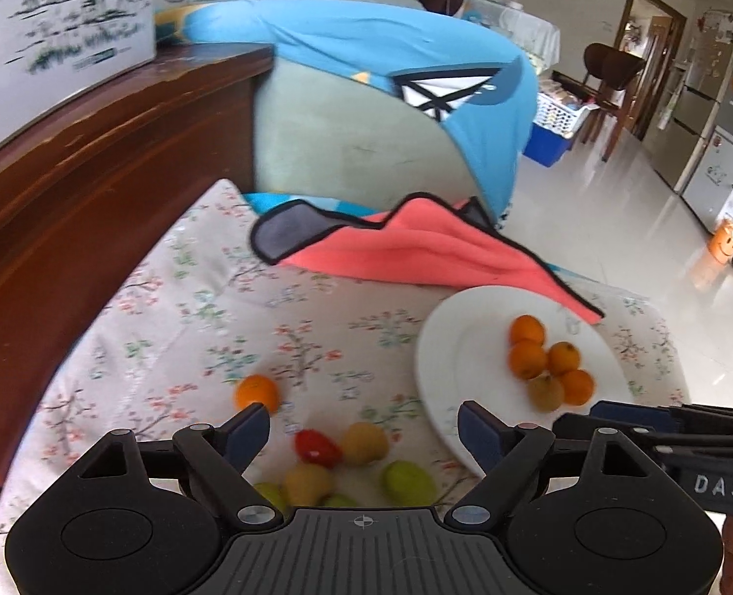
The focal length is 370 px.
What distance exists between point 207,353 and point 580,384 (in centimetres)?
28.6

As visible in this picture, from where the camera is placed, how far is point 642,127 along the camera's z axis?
2902 mm

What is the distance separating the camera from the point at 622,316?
0.358 metres

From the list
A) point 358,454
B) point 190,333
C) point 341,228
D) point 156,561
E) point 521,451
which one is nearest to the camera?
point 156,561

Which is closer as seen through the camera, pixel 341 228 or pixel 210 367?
pixel 210 367

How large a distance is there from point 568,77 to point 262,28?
2.462 metres

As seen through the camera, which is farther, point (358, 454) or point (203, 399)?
point (203, 399)

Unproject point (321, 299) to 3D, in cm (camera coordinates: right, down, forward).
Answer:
(-3.8, 0.1, 30.9)

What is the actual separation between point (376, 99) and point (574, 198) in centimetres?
136.5

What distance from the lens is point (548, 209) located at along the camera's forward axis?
4.011ft

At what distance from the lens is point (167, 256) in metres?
0.272

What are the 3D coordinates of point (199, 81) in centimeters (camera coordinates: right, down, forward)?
(-13.6, -18.0, 24.1)

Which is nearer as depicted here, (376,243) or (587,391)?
(587,391)

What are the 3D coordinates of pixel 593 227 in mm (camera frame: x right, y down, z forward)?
(880, -287, 1217)

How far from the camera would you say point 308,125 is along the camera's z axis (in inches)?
15.26

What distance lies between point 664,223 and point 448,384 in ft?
6.903

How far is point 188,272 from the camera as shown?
11.20 inches

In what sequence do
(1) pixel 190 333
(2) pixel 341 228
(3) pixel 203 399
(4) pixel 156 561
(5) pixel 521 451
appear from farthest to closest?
(2) pixel 341 228, (1) pixel 190 333, (3) pixel 203 399, (5) pixel 521 451, (4) pixel 156 561

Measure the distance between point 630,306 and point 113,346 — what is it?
0.540 meters

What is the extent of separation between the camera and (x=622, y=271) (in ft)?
3.414

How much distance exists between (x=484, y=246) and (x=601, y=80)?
8.994 feet

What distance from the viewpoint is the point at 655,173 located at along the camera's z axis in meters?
2.303

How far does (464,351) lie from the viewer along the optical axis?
11.09 inches
